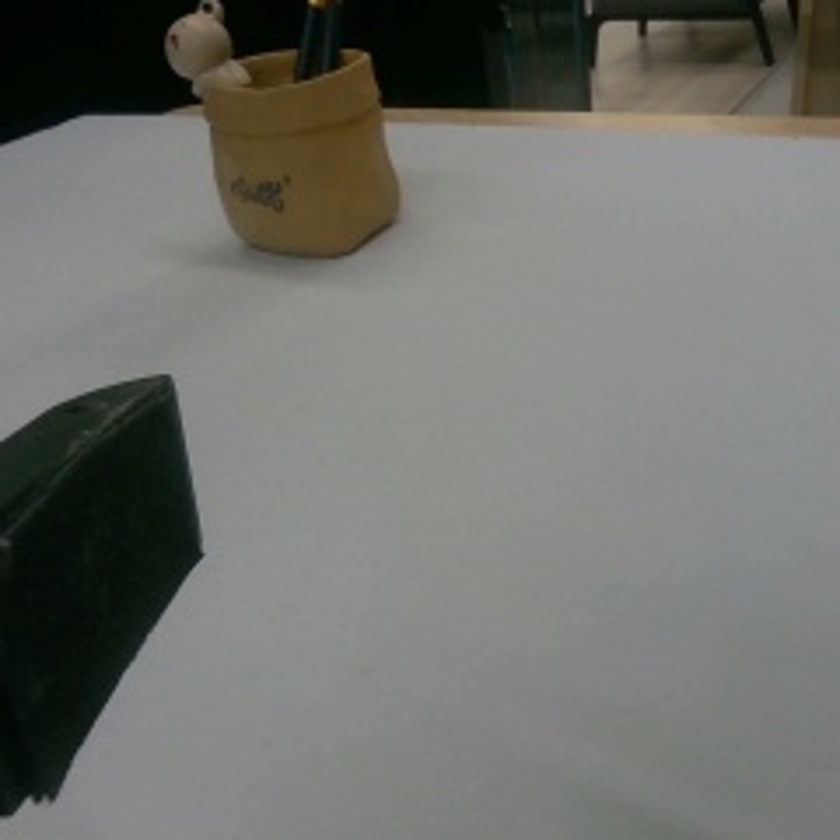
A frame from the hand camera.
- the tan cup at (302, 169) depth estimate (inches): 12.9
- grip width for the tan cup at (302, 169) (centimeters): 7.9
